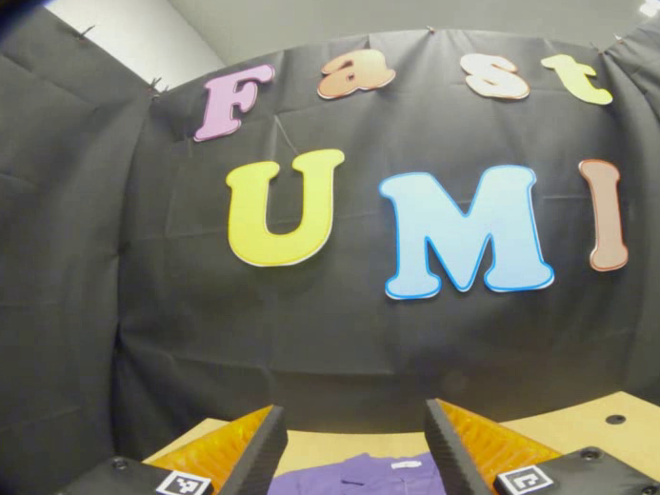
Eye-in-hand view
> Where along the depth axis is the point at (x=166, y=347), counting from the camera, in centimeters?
83.1
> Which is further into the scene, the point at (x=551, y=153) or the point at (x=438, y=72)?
point at (x=438, y=72)
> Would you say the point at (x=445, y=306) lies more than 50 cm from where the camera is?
yes
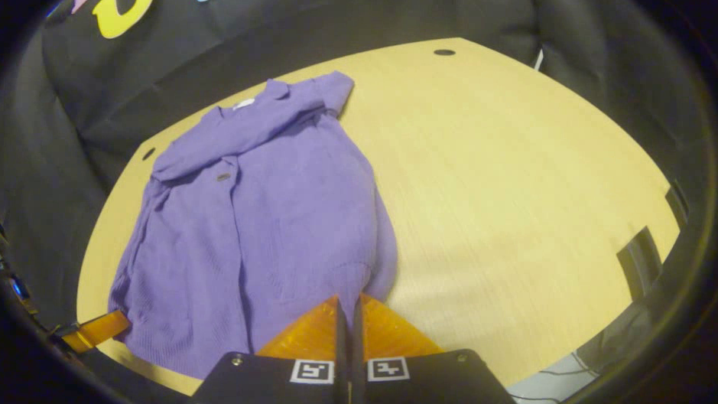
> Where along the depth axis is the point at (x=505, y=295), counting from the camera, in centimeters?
14.7
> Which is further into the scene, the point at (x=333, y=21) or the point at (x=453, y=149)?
point at (x=333, y=21)
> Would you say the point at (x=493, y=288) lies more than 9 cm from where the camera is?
yes
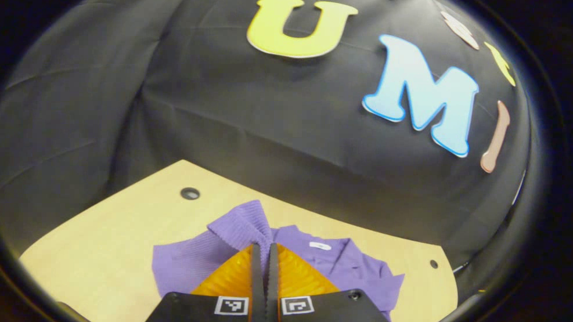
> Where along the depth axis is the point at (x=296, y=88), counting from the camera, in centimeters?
50.8
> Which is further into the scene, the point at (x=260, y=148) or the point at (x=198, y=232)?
point at (x=260, y=148)
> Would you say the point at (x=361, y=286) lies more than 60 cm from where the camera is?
no
